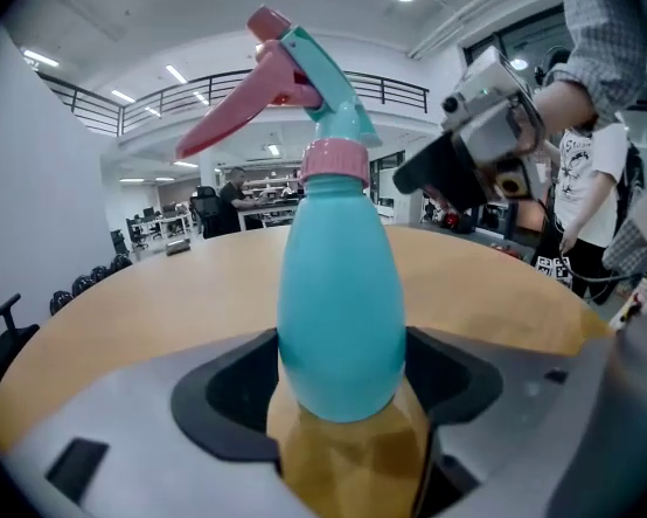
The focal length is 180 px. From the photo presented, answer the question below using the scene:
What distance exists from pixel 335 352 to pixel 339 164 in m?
0.076

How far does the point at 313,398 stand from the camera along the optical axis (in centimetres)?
7.7

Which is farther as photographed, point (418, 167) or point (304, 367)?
point (418, 167)

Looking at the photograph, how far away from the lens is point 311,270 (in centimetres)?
6.8

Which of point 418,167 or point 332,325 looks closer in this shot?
point 332,325

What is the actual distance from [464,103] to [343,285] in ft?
0.737

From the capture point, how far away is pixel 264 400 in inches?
2.64

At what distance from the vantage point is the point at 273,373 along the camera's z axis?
0.075 meters

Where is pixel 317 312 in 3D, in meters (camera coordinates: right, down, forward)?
(-0.003, 0.021, 0.068)

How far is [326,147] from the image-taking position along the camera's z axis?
0.209ft

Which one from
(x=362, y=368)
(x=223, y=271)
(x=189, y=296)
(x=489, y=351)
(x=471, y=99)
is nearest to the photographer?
(x=489, y=351)

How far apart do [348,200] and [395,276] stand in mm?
38

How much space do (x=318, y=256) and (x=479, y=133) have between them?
133 millimetres

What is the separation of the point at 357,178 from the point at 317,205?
2.0cm

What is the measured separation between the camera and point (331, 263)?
0.215 feet

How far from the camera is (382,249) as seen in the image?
6.9 centimetres

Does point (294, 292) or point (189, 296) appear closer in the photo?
point (294, 292)

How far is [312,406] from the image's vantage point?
0.262 feet

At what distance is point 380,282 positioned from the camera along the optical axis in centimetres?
6.8

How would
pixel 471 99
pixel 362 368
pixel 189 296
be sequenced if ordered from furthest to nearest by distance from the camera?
1. pixel 189 296
2. pixel 471 99
3. pixel 362 368

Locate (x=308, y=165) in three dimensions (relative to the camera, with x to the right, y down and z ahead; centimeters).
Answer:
(-0.7, -3.9, 6.8)

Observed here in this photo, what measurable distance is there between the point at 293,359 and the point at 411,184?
6.85 inches

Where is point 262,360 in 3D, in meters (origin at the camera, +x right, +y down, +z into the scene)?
(-0.026, 0.042, 0.067)
